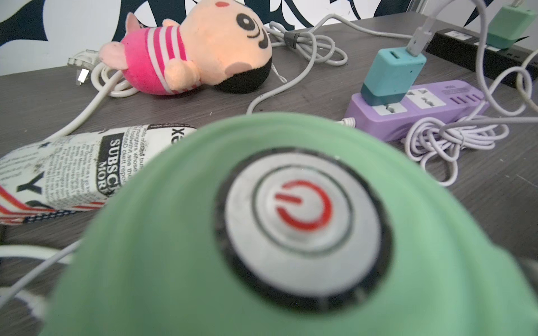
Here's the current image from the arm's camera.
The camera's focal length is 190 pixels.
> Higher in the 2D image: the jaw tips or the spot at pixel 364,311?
The jaw tips
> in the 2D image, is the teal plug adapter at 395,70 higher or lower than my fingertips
Higher
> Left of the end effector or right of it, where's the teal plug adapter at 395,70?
Right
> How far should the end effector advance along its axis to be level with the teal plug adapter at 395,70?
12.6 centimeters
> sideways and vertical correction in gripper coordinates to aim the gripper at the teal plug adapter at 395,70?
11.0 centimeters to the right and 8.0 centimeters up
